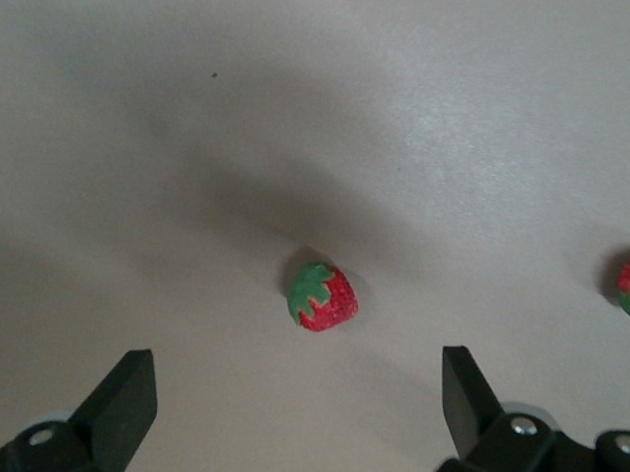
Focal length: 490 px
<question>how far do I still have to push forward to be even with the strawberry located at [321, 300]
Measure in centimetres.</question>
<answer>The strawberry located at [321, 300] lies ahead of the gripper tips, along the gripper axis, by 5.8cm.</answer>
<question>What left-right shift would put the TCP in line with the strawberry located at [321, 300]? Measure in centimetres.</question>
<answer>Laterally, the strawberry located at [321, 300] lies away from the gripper tips by 0.7cm to the right.</answer>
